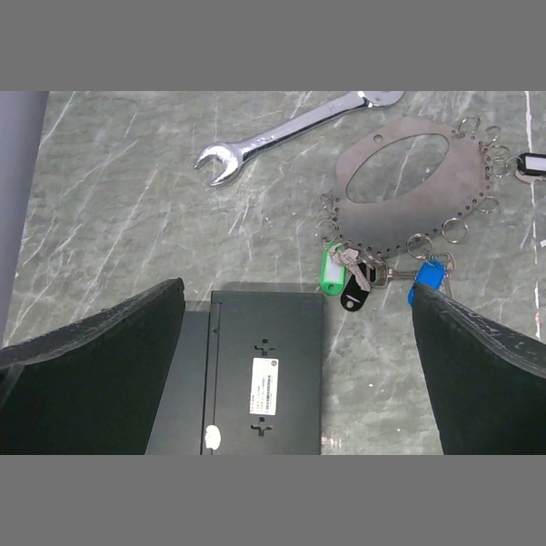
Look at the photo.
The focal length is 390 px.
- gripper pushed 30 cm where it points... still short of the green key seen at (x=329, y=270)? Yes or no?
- no
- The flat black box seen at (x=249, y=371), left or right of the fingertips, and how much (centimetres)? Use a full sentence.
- The left/right gap between the gripper fingers and the flat black box seen at (x=249, y=371) measures 4.9 cm left.
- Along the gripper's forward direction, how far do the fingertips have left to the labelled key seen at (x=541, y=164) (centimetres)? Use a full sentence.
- Only counting the approach direction, the labelled key seen at (x=541, y=164) is forward of the fingertip plane by 21.7 cm.
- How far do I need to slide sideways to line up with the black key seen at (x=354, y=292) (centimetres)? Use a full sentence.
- For the fingers to line up with the black key seen at (x=354, y=292), the hand should shift 4.3 cm right.
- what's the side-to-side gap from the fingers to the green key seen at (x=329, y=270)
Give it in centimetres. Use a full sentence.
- To be in line with the green key seen at (x=329, y=270), the fingertips should slide 2.0 cm right.
